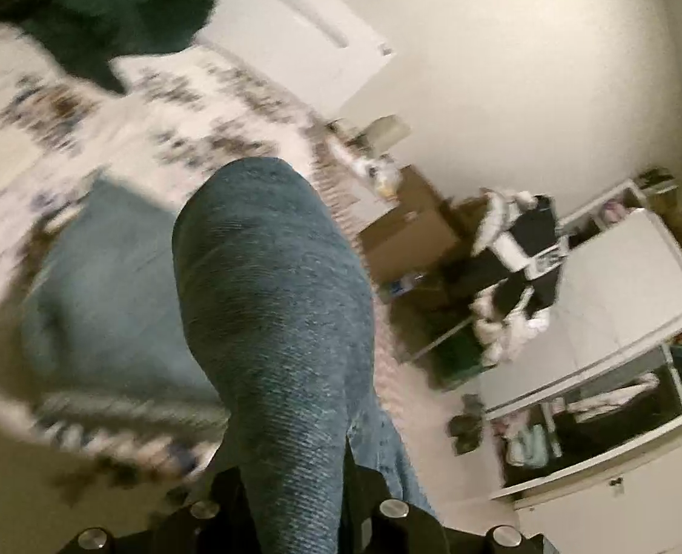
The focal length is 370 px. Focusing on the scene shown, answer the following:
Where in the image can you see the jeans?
(274, 304)

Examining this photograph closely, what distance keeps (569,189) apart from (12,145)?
3.025m

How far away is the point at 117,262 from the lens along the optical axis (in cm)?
29.4

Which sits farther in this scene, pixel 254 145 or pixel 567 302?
pixel 567 302

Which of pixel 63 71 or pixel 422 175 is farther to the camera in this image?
pixel 422 175

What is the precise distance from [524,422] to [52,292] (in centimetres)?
289.6

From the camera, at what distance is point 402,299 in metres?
2.332

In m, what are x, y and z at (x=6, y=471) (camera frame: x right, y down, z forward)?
(-0.318, 0.173, 0.208)

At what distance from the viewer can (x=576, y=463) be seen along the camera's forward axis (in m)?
1.974

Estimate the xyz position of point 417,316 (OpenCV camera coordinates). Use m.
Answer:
(0.517, 0.254, 2.460)

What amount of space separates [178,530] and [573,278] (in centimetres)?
299.3

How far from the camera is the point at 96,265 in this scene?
27.3 centimetres

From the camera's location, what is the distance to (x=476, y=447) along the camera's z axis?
84.94 inches

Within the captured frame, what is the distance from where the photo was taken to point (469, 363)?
7.491 ft

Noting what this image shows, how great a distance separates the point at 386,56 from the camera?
1567mm

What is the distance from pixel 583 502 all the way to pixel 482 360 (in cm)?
170.1

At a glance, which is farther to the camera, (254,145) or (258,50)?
(258,50)

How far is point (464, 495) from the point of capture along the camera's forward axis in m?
1.911
